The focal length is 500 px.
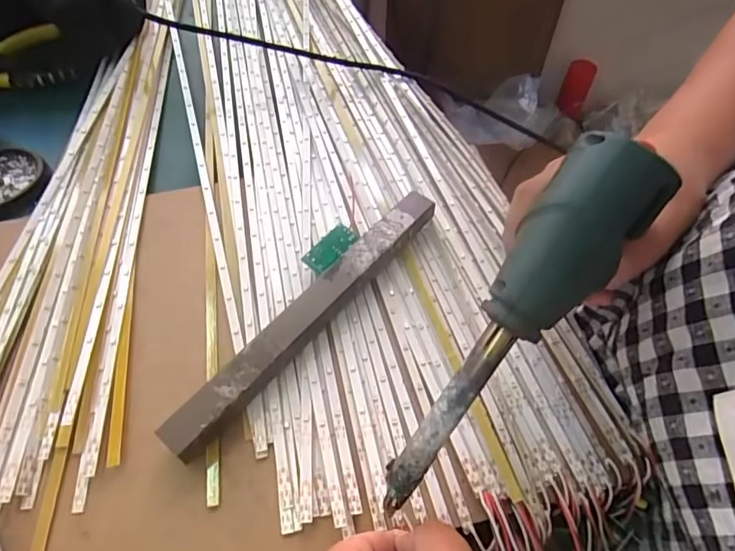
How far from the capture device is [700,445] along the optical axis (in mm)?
206

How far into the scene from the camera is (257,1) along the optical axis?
51.1 centimetres

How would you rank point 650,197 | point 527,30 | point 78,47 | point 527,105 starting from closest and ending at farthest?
point 650,197 → point 78,47 → point 527,105 → point 527,30

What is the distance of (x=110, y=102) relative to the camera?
0.412 meters

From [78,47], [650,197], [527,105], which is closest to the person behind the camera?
[650,197]

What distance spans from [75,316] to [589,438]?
1.020ft

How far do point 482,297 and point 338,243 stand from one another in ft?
0.328

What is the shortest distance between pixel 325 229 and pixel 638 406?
0.215m

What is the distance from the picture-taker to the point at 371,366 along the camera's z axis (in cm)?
29.2

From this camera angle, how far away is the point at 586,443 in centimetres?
27.9

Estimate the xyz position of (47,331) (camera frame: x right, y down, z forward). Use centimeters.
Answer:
(-19.2, 3.4, 29.3)

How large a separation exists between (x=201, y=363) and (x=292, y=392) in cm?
5.6

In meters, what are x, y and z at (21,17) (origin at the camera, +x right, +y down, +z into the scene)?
(-0.323, -0.241, 0.455)

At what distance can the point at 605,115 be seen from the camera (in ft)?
3.948

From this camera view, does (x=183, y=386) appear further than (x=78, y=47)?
No

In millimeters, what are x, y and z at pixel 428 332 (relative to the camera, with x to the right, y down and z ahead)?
(37, 35, 305)

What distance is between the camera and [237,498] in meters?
0.247

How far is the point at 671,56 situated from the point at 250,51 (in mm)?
1146

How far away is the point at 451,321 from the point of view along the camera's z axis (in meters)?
0.313

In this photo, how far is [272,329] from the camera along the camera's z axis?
11.11 inches

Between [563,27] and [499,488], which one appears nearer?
[499,488]

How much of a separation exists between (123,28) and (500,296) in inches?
16.21

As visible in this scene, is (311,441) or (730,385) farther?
(311,441)
